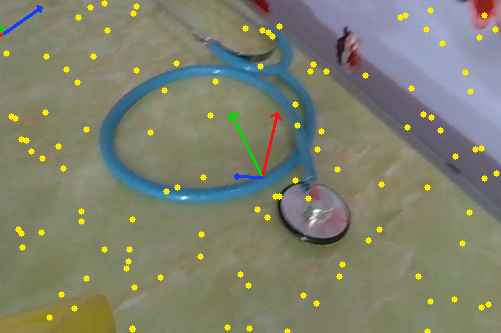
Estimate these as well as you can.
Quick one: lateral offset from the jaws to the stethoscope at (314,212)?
The side-to-side move that centers the gripper on the stethoscope at (314,212) is 0.3 centimeters to the right.

